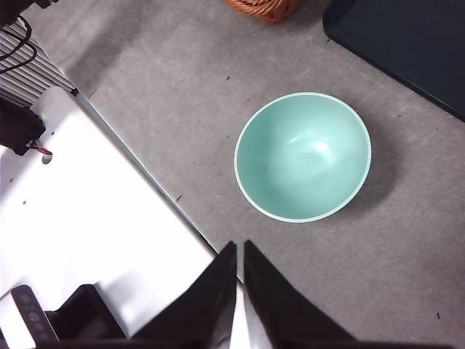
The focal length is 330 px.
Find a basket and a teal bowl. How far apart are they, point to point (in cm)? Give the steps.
Basket: at (272, 11), depth: about 35.3 cm
Teal bowl: at (302, 155), depth: about 33.5 cm
Gap across the image: about 15.9 cm
Depth gap = 35.3 - 33.5 = 1.8 cm
Straight-line distance = sqrt(gap across the image^2 + depth gap^2) = sqrt(15.9^2 + 1.8^2) = 16.0 cm
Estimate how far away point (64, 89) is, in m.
0.50
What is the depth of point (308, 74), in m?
0.37
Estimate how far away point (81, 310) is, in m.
0.35
